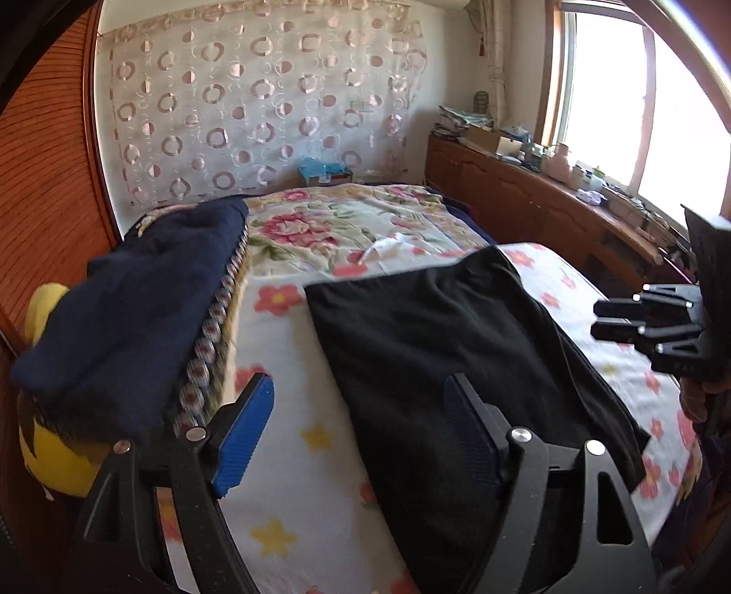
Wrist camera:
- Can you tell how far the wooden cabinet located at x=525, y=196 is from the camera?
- 1251 mm
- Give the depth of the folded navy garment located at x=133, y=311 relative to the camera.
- 137 mm
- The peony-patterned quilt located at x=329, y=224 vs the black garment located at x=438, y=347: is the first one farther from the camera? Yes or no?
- Yes
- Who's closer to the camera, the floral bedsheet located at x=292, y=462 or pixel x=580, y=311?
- The floral bedsheet located at x=292, y=462
